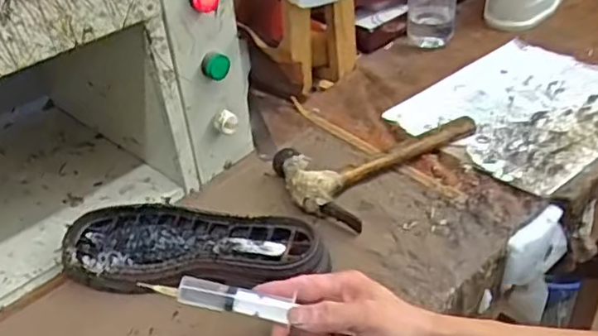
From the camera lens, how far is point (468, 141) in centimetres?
71.2

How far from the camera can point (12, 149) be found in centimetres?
77.9

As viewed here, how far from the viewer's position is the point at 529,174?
66.7 cm

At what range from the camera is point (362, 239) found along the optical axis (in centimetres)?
61.1

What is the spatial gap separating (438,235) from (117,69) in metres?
0.37

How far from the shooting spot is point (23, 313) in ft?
1.89

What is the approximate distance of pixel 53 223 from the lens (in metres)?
0.67

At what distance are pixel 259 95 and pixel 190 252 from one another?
30.7cm

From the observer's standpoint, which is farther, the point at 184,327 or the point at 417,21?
the point at 417,21

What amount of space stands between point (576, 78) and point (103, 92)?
1.957 ft

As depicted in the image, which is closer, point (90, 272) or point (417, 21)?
point (90, 272)

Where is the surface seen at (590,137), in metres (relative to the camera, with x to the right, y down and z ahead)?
(0.335, -0.035, 0.712)

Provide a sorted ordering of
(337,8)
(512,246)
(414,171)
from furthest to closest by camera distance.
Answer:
(337,8) → (414,171) → (512,246)

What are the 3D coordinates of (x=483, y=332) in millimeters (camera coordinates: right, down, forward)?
(142, 127, 478)

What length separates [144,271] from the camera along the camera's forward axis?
580 mm

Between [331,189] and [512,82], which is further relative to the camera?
[512,82]

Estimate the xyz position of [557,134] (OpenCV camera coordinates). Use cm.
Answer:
(30.2, -3.9, 72.2)

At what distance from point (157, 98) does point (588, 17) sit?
655 millimetres

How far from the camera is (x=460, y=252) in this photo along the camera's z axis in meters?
0.60

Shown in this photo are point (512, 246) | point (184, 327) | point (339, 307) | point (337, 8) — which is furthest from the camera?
point (337, 8)

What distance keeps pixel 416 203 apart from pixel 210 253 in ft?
0.74

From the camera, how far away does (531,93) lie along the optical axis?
0.79 meters

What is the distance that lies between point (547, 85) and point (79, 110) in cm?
59.5
